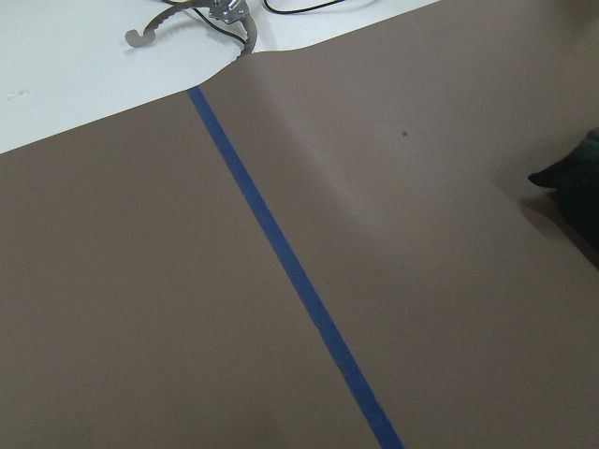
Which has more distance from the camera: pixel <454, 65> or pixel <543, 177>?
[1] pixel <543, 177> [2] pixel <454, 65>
[2]
